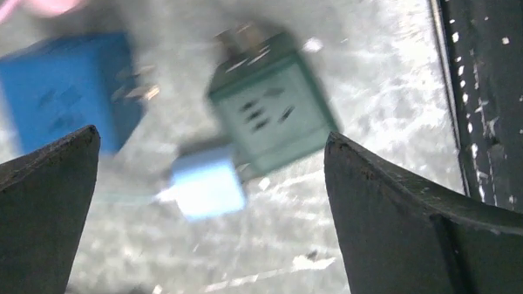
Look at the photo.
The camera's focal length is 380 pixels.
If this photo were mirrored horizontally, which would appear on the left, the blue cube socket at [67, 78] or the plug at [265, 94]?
the plug
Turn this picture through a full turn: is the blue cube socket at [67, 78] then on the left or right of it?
left
